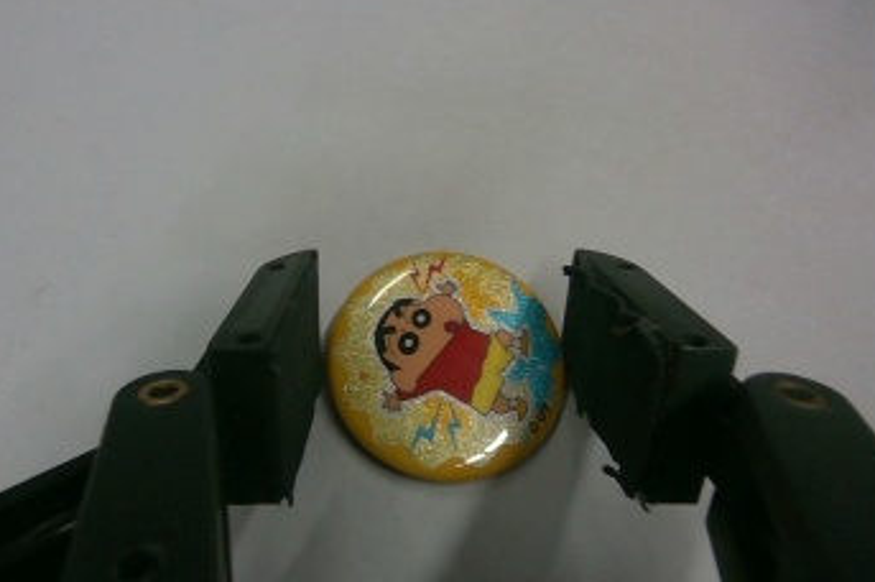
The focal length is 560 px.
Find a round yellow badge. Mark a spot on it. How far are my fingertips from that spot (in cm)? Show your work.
Where the fingertips would meet: pixel (442, 285), depth ≈ 11.2 cm
Round yellow badge: pixel (447, 409), depth ≈ 9.9 cm
Forward = object depth - fingertip depth = 9.9 - 11.2 = -1.3 cm
Right of the fingertips ≈ 0.0 cm
Down from the fingertips ≈ 2.2 cm
Distance = √(forward² + right² + down²) = √((-1.3)² + 0.0² + 2.2²) = 2.6 cm
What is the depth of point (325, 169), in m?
0.132
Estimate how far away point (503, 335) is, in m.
0.104
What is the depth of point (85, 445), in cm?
10.2
